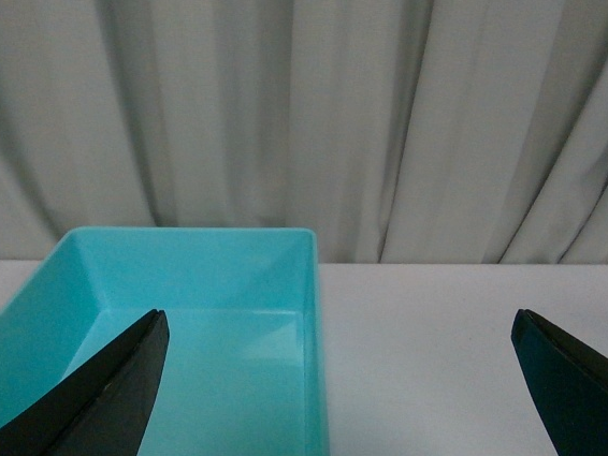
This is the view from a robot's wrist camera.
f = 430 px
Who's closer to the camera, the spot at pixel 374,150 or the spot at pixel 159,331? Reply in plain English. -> That would be the spot at pixel 159,331.
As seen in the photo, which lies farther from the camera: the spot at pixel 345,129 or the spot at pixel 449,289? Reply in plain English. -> The spot at pixel 449,289 sits farther back.
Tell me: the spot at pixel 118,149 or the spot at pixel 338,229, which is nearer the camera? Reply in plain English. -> The spot at pixel 118,149 is the nearer one.
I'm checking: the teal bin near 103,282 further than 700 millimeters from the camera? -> nope
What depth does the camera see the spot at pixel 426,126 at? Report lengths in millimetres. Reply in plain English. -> Somewhere near 438 millimeters.
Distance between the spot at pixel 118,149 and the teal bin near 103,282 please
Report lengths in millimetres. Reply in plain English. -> Looks like 139 millimeters.
